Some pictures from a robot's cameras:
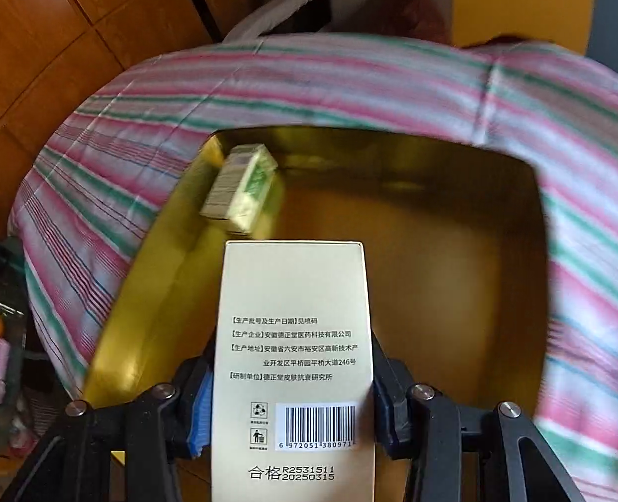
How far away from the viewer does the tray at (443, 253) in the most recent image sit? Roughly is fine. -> Roughly 21 cm from the viewpoint.
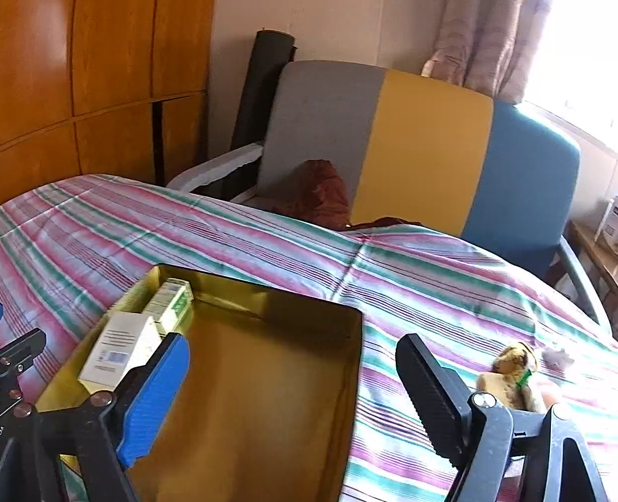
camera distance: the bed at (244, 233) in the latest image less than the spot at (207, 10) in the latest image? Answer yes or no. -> yes
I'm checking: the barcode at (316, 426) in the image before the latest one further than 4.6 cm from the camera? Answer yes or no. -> yes
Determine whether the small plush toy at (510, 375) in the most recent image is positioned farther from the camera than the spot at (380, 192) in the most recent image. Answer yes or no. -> no
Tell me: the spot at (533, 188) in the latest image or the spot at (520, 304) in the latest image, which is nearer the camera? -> Pretty sure it's the spot at (520, 304) in the latest image.
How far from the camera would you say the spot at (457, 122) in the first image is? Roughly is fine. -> Around 26 cm.
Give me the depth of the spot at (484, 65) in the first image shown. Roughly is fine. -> The depth is 28 cm.
